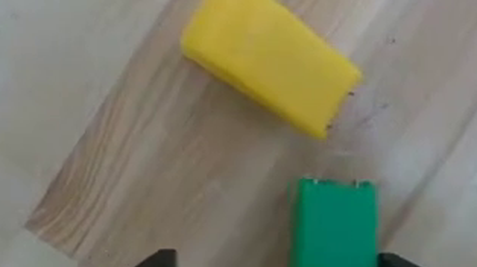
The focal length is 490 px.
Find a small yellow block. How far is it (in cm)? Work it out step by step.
Location: (248, 40)
Edge pixels: (199, 8), (342, 98)
Span in pixels = √((342 − 199)² + (98 − 8)²) = 169 px
Actual span ≈ 3.6 cm
Depth = focal length × actual span ÷ span in pixels = 490 × 3.6 ÷ 169 = 10.4 cm
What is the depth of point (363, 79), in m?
0.121
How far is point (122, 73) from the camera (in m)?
0.120
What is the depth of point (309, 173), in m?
0.123
